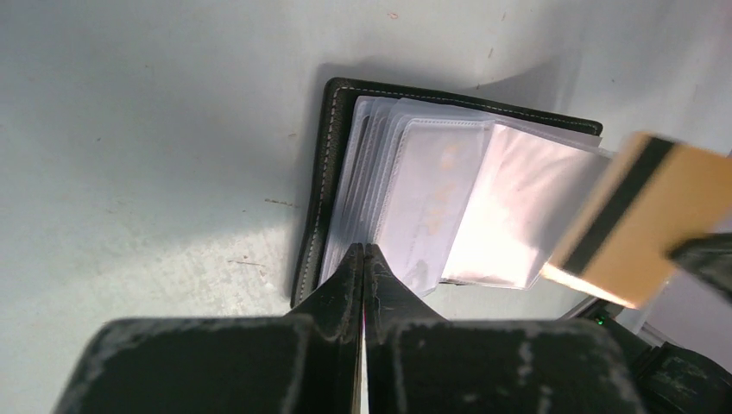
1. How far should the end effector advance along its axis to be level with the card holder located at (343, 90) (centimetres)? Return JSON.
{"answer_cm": 3.1}
